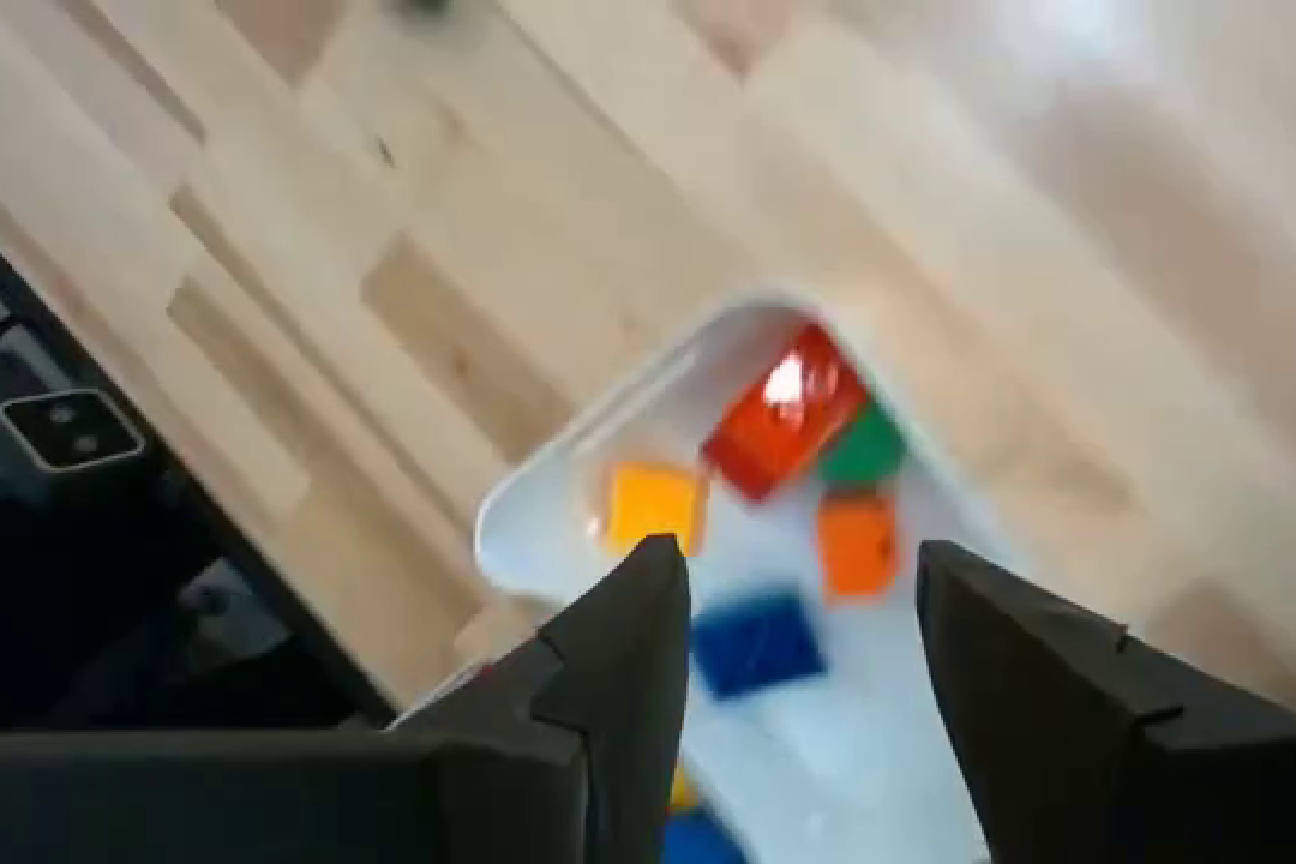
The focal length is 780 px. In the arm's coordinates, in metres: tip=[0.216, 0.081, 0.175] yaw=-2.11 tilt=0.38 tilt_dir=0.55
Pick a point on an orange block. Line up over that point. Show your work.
Orange block: at (858, 526)
Where the gripper would land: (940, 400)
Offset right in the image ≈ -0.021 m
Offset up in the image ≈ -0.039 m
Image right, in the arm's axes = (cos(yaw), sin(yaw)) = (cos(-2.11), sin(-2.11)) = (-0.513, -0.858)
Image up, in the arm's axes = (-sin(yaw), cos(yaw)) = (0.858, -0.513)
Move = offset right × image right + offset up × image up = -0.021 × (-0.513, -0.858) + (-0.039) × (0.858, -0.513) = (-0.023, 0.038) m
Target = tip + move = (0.216, 0.081) + (-0.023, 0.038) = (0.193, 0.119) m
Length of the move = √((-0.023)² + 0.038²) = 0.044 m
Already lined up (within 0.02 m)? 0.044 ≥ 0.02, so no
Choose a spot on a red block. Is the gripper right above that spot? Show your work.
Red block: at (774, 433)
Where the gripper would land: (940, 400)
Offset right in the image ≈ -0.052 m
Offset up in the image ≈ -0.010 m
Image right, in the arm's axes = (cos(yaw), sin(yaw)) = (cos(-2.11), sin(-2.11)) = (-0.513, -0.858)
Image up, in the arm's axes = (-sin(yaw), cos(yaw)) = (0.858, -0.513)
Move = offset right × image right + offset up × image up = -0.052 × (-0.513, -0.858) + (-0.010) × (0.858, -0.513) = (0.018, 0.050) m
Target = tip + move = (0.216, 0.081) + (0.018, 0.050) = (0.234, 0.131) m
Length of the move = √(0.018² + 0.050²) = 0.053 m
Lined up (within 0.02 m)? 0.053 ≥ 0.02, so no
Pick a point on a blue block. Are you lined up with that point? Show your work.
Blue block: at (752, 637)
Where the gripper would land: (940, 400)
Offset right in the image ≈ -0.061 m
Offset up in the image ≈ -0.088 m
Image right, in the arm's axes = (cos(yaw), sin(yaw)) = (cos(-2.11), sin(-2.11)) = (-0.513, -0.858)
Image up, in the arm's axes = (-sin(yaw), cos(yaw)) = (0.858, -0.513)
Move = offset right × image right + offset up × image up = -0.061 × (-0.513, -0.858) + (-0.088) × (0.858, -0.513) = (-0.044, 0.097) m
Target = tip + move = (0.216, 0.081) + (-0.044, 0.097) = (0.172, 0.178) m
Length of the move = √((-0.044)² + 0.097²) = 0.107 m
Lined up (within 0.02 m)? 0.107 ≥ 0.02, so no
